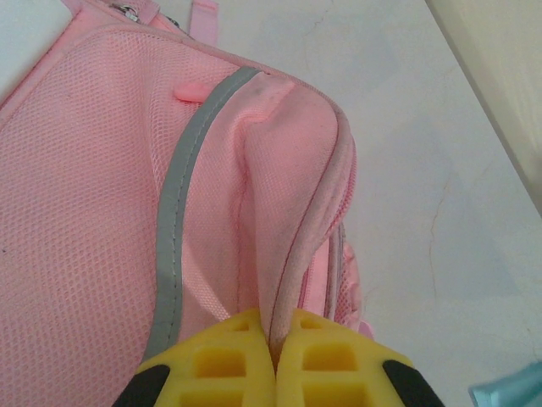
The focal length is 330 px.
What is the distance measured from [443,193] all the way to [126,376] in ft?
1.409

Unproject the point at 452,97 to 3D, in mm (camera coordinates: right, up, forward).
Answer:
(288, 168, 525)

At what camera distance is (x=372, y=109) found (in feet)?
1.379

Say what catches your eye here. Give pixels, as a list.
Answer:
- bag [101,170]

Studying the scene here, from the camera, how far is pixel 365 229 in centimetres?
35.5

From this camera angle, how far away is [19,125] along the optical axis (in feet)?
0.453

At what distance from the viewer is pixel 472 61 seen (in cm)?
58.6

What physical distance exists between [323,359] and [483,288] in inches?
17.29

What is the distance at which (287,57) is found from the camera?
37.7 cm

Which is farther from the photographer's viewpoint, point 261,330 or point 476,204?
point 476,204

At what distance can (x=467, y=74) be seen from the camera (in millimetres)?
581

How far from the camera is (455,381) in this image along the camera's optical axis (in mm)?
350

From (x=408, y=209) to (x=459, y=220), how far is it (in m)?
0.096

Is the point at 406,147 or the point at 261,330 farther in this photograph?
the point at 406,147

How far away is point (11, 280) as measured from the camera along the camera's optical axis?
12.1 centimetres

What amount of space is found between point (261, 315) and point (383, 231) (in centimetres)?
31.1

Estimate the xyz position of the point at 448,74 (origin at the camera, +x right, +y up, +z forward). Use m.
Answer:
(0.290, 0.211, 0.541)
